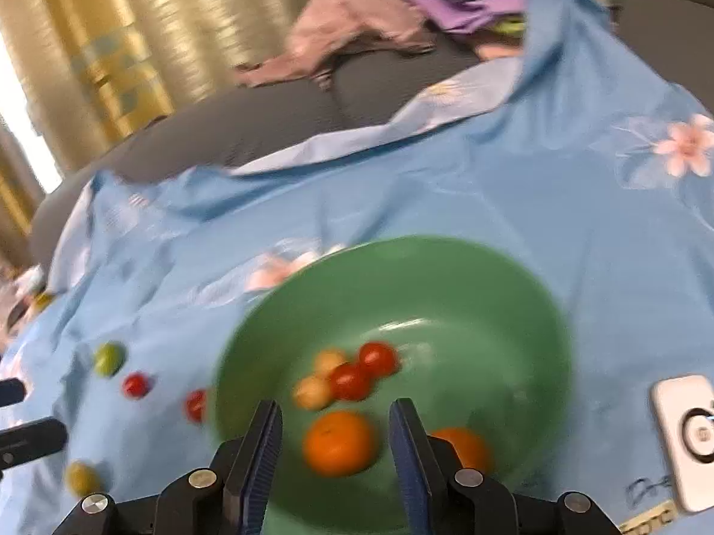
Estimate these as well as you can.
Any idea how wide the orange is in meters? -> 0.046m
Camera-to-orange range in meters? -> 0.207m
